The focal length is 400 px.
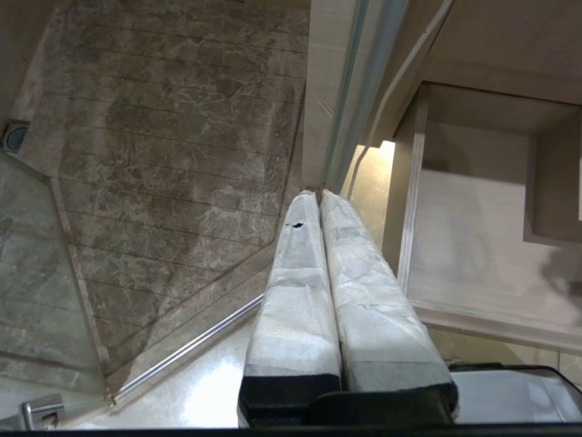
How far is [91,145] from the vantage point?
0.911 m

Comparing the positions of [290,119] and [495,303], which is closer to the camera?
[495,303]

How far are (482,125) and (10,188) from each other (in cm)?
83.4

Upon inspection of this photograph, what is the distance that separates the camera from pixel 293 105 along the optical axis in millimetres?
960

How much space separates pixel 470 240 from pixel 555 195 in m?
0.136

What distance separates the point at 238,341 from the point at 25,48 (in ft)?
2.866

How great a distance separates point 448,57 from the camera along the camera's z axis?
0.496m

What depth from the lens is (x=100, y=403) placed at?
0.710 meters

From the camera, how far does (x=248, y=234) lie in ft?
2.855

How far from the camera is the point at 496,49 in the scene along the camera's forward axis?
467 mm

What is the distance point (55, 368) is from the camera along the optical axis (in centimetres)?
62.6

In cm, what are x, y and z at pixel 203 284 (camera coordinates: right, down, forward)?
(-18.6, 13.8, 83.1)

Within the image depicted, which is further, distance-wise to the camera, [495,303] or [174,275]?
[174,275]

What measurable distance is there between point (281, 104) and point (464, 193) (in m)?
0.487

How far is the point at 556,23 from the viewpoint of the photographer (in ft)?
1.374

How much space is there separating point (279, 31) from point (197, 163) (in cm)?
41.3

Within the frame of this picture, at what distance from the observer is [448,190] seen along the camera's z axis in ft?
2.217

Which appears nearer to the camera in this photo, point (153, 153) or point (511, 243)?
point (511, 243)

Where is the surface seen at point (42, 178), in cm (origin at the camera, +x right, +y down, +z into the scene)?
(-51.9, -8.4, 81.1)

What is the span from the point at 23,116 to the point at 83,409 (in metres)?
0.692

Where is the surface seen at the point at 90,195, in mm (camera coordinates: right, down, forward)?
(-448, -53, 872)
